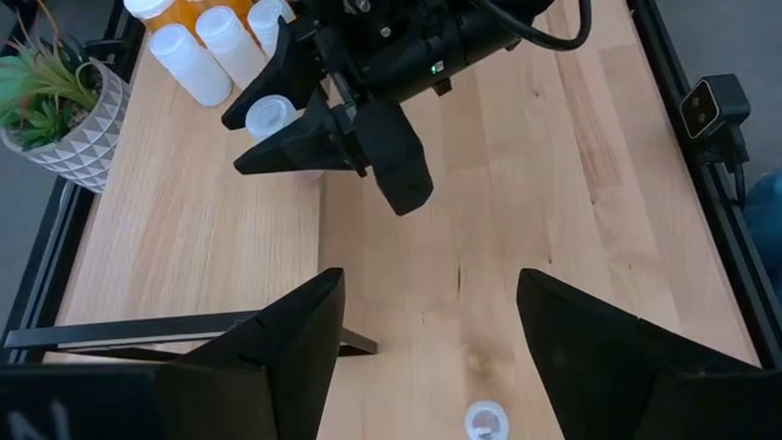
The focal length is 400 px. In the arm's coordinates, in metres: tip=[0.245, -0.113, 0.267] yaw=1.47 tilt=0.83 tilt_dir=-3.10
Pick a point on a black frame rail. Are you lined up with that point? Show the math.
Black frame rail: pixel (755, 298)
Where the gripper would land if lowered vertically: (457, 382)
Error right in the picture ≈ 0.253 m
Error up in the picture ≈ 0.059 m
Picture right, in the arm's axes = (cos(yaw), sin(yaw)) = (cos(1.47), sin(1.47)) = (0.101, 0.995)
Picture up, in the arm's axes = (-sin(yaw), cos(yaw)) = (-0.995, 0.101)
Move = error right × picture right + error up × picture up = 0.253 × (0.101, 0.995) + 0.059 × (-0.995, 0.101) = (-0.033, 0.258) m
New position = tip + move = (0.245, -0.113) + (-0.033, 0.258) = (0.212, 0.145) m
Length of the move = √((-0.033)² + 0.258²) = 0.260 m
Lined up (within 0.02 m)? 0.260 ≥ 0.02, so no
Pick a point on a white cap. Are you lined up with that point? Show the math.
White cap: pixel (273, 110)
Where the gripper would land if lowered vertically: (457, 382)
Error right in the picture ≈ -0.099 m
Error up in the picture ≈ 0.145 m
Picture right, in the arm's axes = (cos(yaw), sin(yaw)) = (cos(1.47), sin(1.47)) = (0.101, 0.995)
Picture up, in the arm's axes = (-sin(yaw), cos(yaw)) = (-0.995, 0.101)
Move = error right × picture right + error up × picture up = -0.099 × (0.101, 0.995) + 0.145 × (-0.995, 0.101) = (-0.154, -0.084) m
New position = tip + move = (0.245, -0.113) + (-0.154, -0.084) = (0.091, -0.197) m
Length of the move = √((-0.154)² + (-0.084)²) = 0.175 m
Lined up (within 0.02 m)? 0.175 ≥ 0.02, so no
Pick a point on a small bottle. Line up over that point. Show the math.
Small bottle: pixel (177, 50)
Where the gripper would land if lowered vertically: (457, 382)
Error right in the picture ≈ -0.187 m
Error up in the picture ≈ 0.219 m
Picture right, in the arm's axes = (cos(yaw), sin(yaw)) = (cos(1.47), sin(1.47)) = (0.101, 0.995)
Picture up, in the arm's axes = (-sin(yaw), cos(yaw)) = (-0.995, 0.101)
Move = error right × picture right + error up × picture up = -0.187 × (0.101, 0.995) + 0.219 × (-0.995, 0.101) = (-0.237, -0.164) m
New position = tip + move = (0.245, -0.113) + (-0.237, -0.164) = (0.008, -0.277) m
Length of the move = √((-0.237)² + (-0.164)²) = 0.288 m
Already lined up (within 0.02 m)? 0.288 ≥ 0.02, so no
